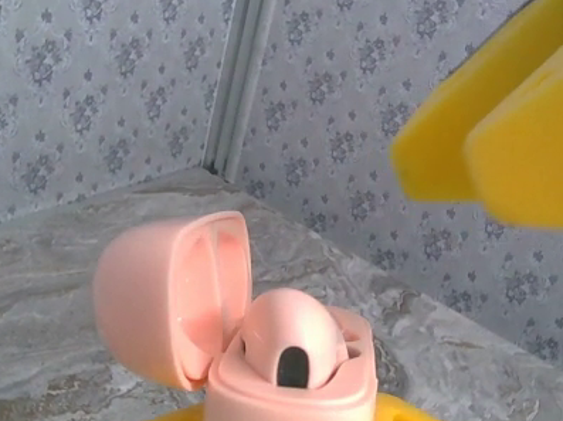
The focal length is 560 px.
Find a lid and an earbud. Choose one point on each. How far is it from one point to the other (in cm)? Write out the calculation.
Lid: at (172, 291), depth ~ 5.9 cm
Earbud: at (294, 346), depth ~ 6.2 cm
Gap in the image plane ~ 1.5 cm
Depth gap = 6.2 - 5.9 = 0.3 cm
Total distance = sqrt(gap in the image plane**2 + depth gap**2) = sqrt(1.5**2 + 0.3**2) = 1.5 cm
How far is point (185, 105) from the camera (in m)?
0.781
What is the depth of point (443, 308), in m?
0.654
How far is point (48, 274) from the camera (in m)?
0.536
